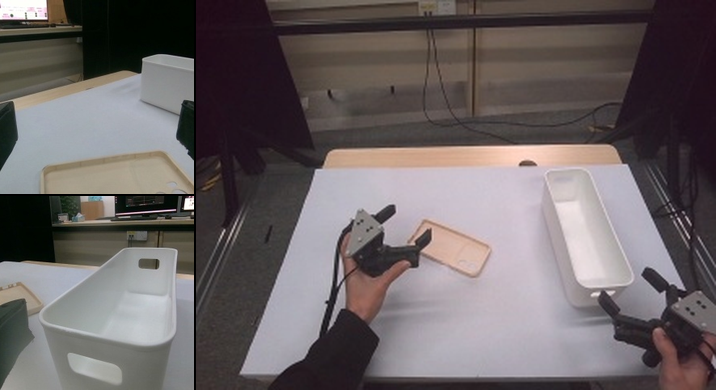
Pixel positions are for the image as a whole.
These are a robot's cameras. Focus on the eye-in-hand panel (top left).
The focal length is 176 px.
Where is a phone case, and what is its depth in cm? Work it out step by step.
Pixel: (118, 176)
Opposite edges: (42, 172), (183, 172)
Apparent span = 183 - 42 = 141 px
Physical span ~ 17.3 cm
Depth = focal length * physical span / apparent span = 176 * 17.3 / 141 = 21.6 cm
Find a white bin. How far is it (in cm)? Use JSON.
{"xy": [191, 82], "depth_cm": 30.4}
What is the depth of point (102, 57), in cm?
138.9
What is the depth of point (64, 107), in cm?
37.3
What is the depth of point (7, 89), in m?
1.474
